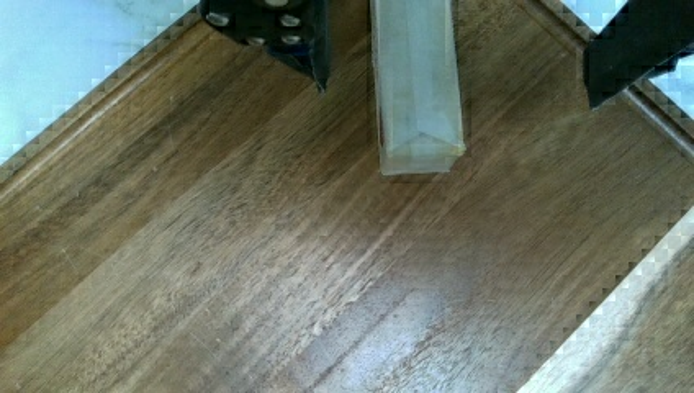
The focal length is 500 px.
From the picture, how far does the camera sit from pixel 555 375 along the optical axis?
0.207 m

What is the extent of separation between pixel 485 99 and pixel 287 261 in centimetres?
11.4

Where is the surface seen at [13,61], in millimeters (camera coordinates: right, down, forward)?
(-163, -62, 241)

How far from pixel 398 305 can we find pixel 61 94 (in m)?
0.183

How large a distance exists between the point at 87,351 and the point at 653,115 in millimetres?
263

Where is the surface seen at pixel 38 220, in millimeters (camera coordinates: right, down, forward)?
(-137, 13, 219)

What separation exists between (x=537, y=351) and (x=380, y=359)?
6.5 cm

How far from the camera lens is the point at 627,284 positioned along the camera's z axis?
213mm

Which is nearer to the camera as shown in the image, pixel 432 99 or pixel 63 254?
pixel 432 99

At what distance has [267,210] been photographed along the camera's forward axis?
0.720 ft

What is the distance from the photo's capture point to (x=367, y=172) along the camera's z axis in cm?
22.3

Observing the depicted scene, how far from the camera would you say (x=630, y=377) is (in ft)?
0.678

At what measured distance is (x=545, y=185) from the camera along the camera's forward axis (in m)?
0.221

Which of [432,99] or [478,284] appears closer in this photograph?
[432,99]

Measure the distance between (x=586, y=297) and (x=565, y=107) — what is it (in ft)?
0.274

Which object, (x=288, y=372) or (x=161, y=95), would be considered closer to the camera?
(x=288, y=372)

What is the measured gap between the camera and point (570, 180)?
0.727 ft

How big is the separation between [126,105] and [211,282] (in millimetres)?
90

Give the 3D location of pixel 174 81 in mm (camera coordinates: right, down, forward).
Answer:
(-82, -50, 231)

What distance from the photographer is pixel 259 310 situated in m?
0.212

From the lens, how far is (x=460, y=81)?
0.756 feet
